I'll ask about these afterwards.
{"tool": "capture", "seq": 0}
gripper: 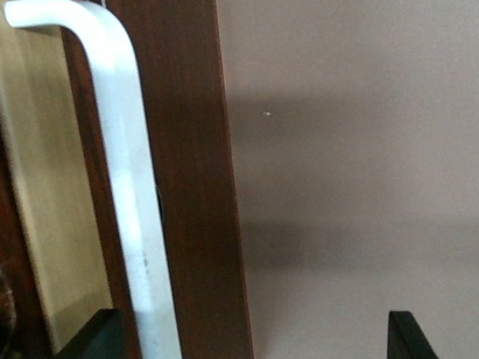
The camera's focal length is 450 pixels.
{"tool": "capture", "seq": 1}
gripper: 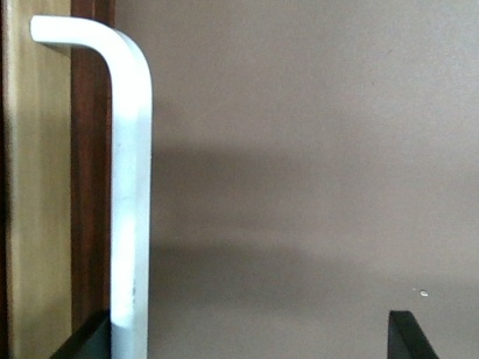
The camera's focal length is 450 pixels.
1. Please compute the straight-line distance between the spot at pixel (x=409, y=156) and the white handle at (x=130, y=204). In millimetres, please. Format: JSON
{"value_mm": 181}
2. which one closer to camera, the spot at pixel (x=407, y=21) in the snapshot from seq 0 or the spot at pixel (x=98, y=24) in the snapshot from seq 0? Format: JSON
{"value": "spot at pixel (x=98, y=24) in the snapshot from seq 0"}
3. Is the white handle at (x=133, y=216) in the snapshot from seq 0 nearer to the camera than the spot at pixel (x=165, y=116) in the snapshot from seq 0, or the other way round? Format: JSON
{"value": "white handle at (x=133, y=216) in the snapshot from seq 0"}
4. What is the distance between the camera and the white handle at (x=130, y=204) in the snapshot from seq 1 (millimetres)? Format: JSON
{"value_mm": 136}
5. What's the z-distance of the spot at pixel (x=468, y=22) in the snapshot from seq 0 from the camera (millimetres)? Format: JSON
{"value_mm": 222}
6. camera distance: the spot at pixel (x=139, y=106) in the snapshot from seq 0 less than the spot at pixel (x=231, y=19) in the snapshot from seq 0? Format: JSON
{"value": true}
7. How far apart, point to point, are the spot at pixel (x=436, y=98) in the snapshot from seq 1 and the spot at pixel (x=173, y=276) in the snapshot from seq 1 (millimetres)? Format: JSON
{"value_mm": 199}
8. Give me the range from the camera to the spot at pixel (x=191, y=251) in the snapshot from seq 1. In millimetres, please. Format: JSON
{"value_mm": 299}
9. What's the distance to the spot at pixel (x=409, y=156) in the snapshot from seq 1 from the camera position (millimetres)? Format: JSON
{"value_mm": 258}
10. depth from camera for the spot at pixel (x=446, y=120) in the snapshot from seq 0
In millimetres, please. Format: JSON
{"value_mm": 240}
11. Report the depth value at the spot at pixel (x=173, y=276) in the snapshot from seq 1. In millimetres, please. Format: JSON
{"value_mm": 304}
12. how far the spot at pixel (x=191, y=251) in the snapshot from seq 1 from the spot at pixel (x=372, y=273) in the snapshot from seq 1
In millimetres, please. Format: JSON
{"value_mm": 116}
